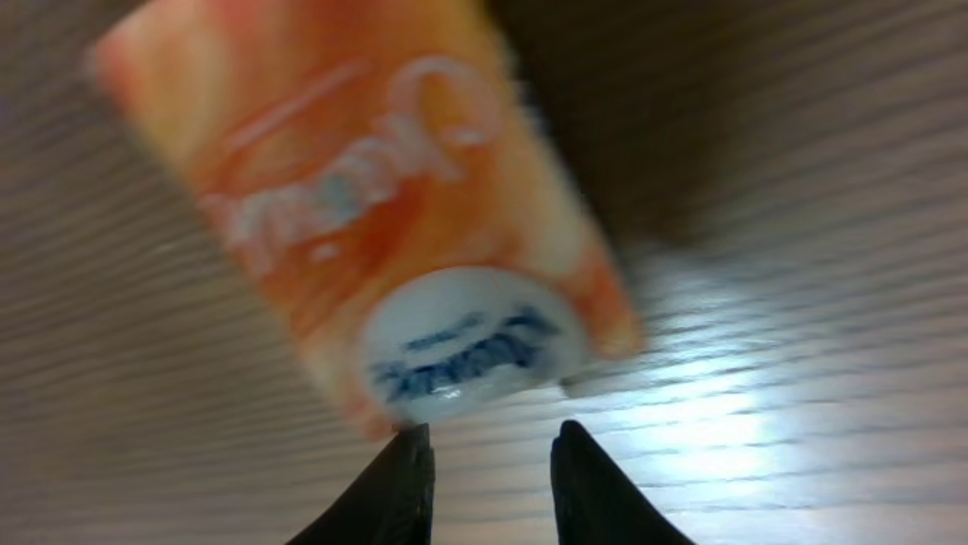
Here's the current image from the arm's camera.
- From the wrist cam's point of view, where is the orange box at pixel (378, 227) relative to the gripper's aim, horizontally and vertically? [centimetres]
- Jog 1.5 centimetres to the left and 4.6 centimetres up.
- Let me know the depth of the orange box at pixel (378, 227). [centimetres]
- It's about 7.4 centimetres away.
